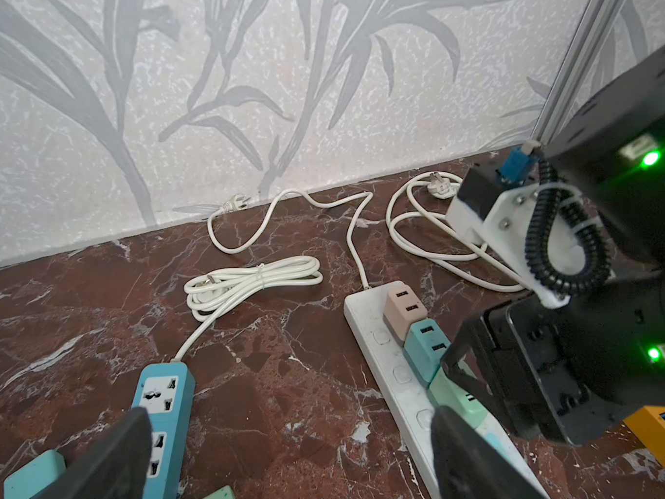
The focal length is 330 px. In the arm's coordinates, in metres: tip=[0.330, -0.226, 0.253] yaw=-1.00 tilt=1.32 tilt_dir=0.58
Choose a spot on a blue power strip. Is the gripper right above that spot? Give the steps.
Blue power strip: pixel (167, 381)
Where the gripper would land: below the image
Offset right in the image ≈ -0.132 m
Offset up in the image ≈ 0.126 m
Image right, in the arm's axes = (cos(yaw), sin(yaw)) = (cos(-1.00), sin(-1.00)) = (0.540, -0.841)
Image up, in the arm's axes = (-sin(yaw), cos(yaw)) = (0.841, 0.540)
Move = offset right × image right + offset up × image up = -0.132 × (0.540, -0.841) + 0.126 × (0.841, 0.540) = (0.035, 0.179) m
New position = tip + move = (0.330, -0.226) + (0.035, 0.179) = (0.365, -0.047) m
Length of the move = √(0.035² + 0.179²) = 0.182 m
Lined up (within 0.02 m)? 0.182 ≥ 0.02, so no
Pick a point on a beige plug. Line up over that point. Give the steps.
Beige plug: pixel (404, 310)
Where the gripper would land: below the image
Offset right in the image ≈ 0.108 m
Offset up in the image ≈ 0.161 m
Image right, in the arm's axes = (cos(yaw), sin(yaw)) = (cos(-1.00), sin(-1.00)) = (0.540, -0.841)
Image up, in the arm's axes = (-sin(yaw), cos(yaw)) = (0.841, 0.540)
Move = offset right × image right + offset up × image up = 0.108 × (0.540, -0.841) + 0.161 × (0.841, 0.540) = (0.194, -0.004) m
New position = tip + move = (0.330, -0.226) + (0.194, -0.004) = (0.524, -0.230) m
Length of the move = √(0.194² + (-0.004)²) = 0.194 m
Lined up already (within 0.02 m)? 0.194 ≥ 0.02, so no
